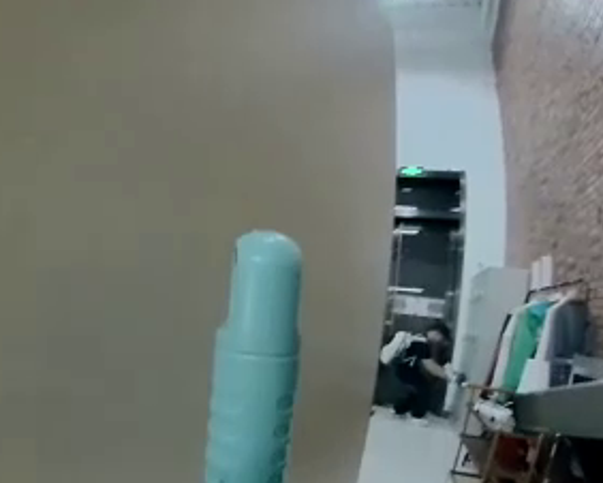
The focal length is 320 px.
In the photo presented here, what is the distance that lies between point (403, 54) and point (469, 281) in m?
3.491

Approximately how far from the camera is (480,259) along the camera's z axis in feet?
13.073

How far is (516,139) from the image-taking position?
3667 mm

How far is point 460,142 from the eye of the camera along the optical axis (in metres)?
4.410

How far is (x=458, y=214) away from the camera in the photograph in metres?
4.263

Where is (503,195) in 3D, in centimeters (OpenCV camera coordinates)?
(257.7, -69.0, 405.9)

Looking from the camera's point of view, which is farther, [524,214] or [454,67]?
[454,67]

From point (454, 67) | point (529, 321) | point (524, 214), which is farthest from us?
point (454, 67)

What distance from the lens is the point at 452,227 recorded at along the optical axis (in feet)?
14.006

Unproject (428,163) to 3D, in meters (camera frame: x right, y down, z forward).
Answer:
(1.718, -1.096, 4.496)

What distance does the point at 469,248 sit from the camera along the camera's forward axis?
406.5 cm

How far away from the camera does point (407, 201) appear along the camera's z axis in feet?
14.969

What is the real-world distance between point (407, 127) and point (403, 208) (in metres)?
1.181

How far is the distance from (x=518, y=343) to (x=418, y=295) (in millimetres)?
2284

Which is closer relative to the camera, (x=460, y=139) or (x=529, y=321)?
(x=529, y=321)

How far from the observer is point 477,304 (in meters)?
3.355

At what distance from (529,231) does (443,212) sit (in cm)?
129.5
